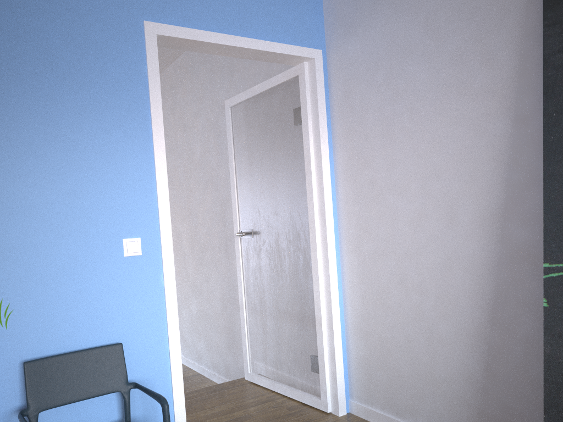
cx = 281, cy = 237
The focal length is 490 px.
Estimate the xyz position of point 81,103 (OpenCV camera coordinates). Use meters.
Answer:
(-0.87, -0.58, 2.11)

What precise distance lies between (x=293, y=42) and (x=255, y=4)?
284 millimetres

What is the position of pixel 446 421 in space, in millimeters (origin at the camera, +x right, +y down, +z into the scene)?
(775, 867, 2292)

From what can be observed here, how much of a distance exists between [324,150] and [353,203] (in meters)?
0.35

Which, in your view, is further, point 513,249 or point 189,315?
point 189,315

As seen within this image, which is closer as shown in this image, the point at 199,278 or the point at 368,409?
the point at 368,409

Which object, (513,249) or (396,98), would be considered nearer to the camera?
(513,249)

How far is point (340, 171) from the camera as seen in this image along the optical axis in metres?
2.80

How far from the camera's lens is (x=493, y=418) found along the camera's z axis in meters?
2.08

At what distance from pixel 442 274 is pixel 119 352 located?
1.49 m

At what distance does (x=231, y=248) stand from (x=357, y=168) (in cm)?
168

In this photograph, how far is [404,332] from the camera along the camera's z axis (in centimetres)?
248

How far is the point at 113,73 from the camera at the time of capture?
7.17 feet

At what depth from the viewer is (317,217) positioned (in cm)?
286

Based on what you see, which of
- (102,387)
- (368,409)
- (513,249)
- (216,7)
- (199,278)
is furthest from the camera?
(199,278)

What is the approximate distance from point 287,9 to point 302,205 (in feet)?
3.63

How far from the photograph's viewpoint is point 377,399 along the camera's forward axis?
2684 mm

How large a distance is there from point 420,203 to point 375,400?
114 centimetres

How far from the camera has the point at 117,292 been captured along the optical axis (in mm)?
2181

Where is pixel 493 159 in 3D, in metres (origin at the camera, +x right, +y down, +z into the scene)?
(0.87, -0.32, 1.98)

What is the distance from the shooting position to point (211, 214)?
14.3ft

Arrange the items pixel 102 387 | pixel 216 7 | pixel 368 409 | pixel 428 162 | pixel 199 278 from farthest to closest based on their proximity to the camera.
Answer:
1. pixel 199 278
2. pixel 368 409
3. pixel 216 7
4. pixel 428 162
5. pixel 102 387

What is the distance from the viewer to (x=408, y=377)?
8.12 feet
